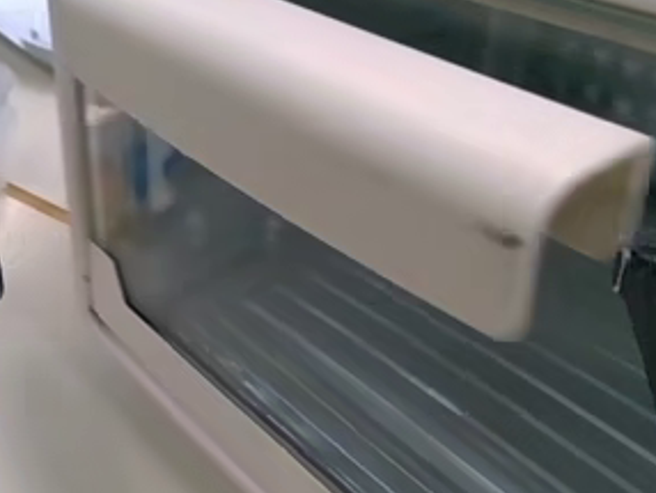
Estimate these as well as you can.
1. If I drew a straight line from the door handle near (342, 131) to pixel (368, 253), how long would it be? No need to be exact. Use a full sentence.
Going straight from the door handle near (342, 131) to pixel (368, 253) covers 19 mm.
2. Would you say pixel (202, 81) is behind pixel (464, 152), depth-wise, from the camera's view? Answer yes or no.
Yes.
3. Find the difference in distance from the camera, pixel (246, 489) versus pixel (455, 152). No need to be exact. Use a full sentence.
How much farther pixel (246, 489) is than pixel (455, 152) from the camera: 136 mm.
4. Tell me the distance from the viewpoint to the door handle near (342, 131). No need to be exact. Use a full sentence.
From the lens, the door handle near (342, 131) is about 134 mm away.
5. What is the true 3D distance from pixel (464, 152) to pixel (246, 489)? No need to be exact. Use a full sentence.
The segment joining pixel (464, 152) and pixel (246, 489) has a length of 164 mm.
6. distance from camera to pixel (368, 253)? No need to be exact. Use a full sentence.
Pixel (368, 253) lies at roughly 138 mm from the camera.
7. Give the depth of pixel (166, 129) relative to the camera. No need to be exact. Use a full sentence.
Pixel (166, 129) sits 180 mm from the camera.
